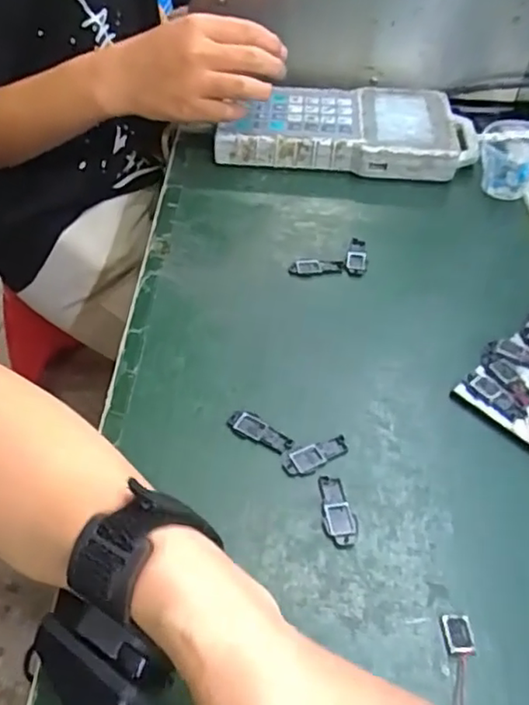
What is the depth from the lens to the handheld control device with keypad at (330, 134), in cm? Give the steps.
Edge pixels: (216, 126), (477, 141)
True span across the view ≈ 23.7 cm
Span in the image = √((477 − 216)² + (141 − 126)²) = 261 px
Focal length ≈ 630 px
Distance = focal length × true span ÷ span in the image = 630 × 23.7 ÷ 261 = 57.2 cm
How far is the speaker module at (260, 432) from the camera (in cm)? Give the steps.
Edge pixels: (230, 416), (292, 447)
True span across the view ≈ 4.1 cm
Span in the image = √((292 − 230)² + (447 − 416)²) = 69 px
Distance = focal length × true span ÷ span in the image = 630 × 4.1 ÷ 69 = 37.4 cm
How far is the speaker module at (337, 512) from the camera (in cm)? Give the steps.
Edge pixels: (334, 477), (343, 548)
True span across the view ≈ 3.8 cm
Span in the image = √((343 − 334)² + (548 − 477)²) = 72 px
Distance = focal length × true span ÷ span in the image = 630 × 3.8 ÷ 72 = 33.2 cm
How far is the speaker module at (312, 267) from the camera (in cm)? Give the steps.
Edge pixels: (288, 267), (342, 268)
True span across the view ≈ 4.0 cm
Span in the image = √((342 − 288)² + (268 − 267)²) = 54 px
Distance = focal length × true span ÷ span in the image = 630 × 4.0 ÷ 54 = 46.7 cm
